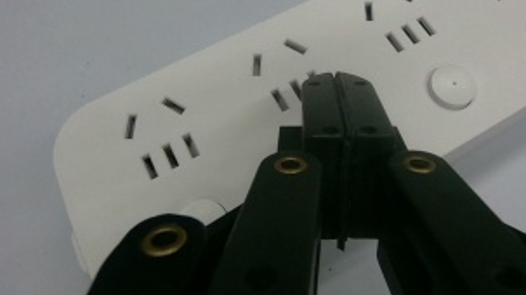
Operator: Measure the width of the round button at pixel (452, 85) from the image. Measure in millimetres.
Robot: 14
